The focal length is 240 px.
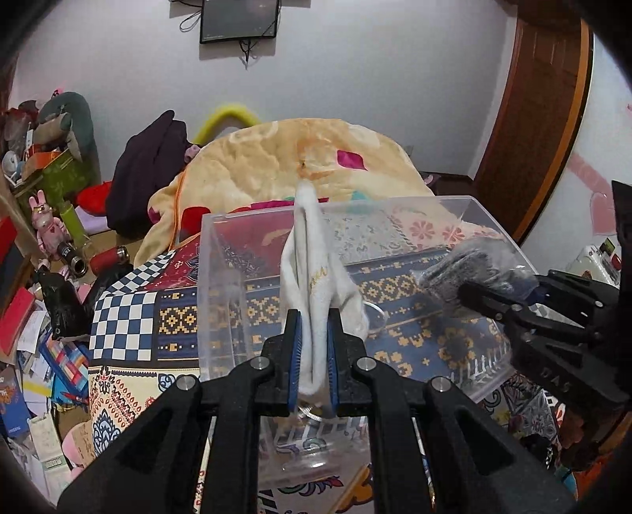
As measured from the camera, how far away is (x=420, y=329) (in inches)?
7.54

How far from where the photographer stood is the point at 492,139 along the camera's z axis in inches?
62.80

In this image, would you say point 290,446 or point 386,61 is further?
point 386,61

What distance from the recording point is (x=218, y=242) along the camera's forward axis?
0.161 metres

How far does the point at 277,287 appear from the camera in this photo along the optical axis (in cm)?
21.0

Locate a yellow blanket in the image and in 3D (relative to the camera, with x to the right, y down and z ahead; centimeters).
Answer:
(316, 158), at (-0.1, -26.4, 62.5)

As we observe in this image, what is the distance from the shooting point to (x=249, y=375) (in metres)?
0.069

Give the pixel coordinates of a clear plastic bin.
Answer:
[485,214]

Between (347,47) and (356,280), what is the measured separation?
147.9cm

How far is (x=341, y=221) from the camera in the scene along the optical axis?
0.624 feet

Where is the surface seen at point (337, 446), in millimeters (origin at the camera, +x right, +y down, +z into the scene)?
(14, 129, 127)

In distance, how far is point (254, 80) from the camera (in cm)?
106.5

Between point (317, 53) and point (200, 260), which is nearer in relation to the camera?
point (200, 260)

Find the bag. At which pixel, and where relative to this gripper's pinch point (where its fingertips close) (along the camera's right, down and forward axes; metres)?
[470, 269], offset (0.106, -0.025, 0.013)

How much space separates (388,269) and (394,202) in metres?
0.072

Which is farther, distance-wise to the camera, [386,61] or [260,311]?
[386,61]

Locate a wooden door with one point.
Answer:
[541, 130]

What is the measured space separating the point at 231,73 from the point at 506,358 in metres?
1.518

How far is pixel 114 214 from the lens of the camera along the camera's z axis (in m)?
0.510

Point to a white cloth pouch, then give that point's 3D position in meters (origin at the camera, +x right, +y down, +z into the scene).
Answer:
(316,277), at (0.000, 0.011, 0.122)

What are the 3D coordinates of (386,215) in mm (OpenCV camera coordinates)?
(60, -34, 201)

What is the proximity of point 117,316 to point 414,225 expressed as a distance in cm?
30.3
